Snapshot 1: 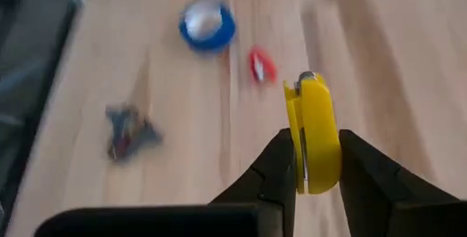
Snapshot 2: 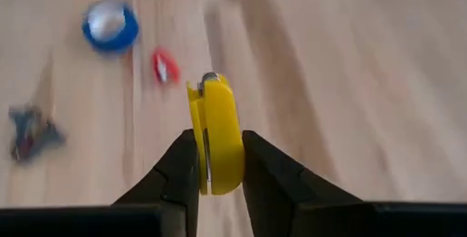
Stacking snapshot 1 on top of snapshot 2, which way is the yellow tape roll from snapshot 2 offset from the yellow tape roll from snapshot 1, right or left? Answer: Left.
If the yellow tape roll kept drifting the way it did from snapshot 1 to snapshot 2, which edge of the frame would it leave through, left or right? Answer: Left.
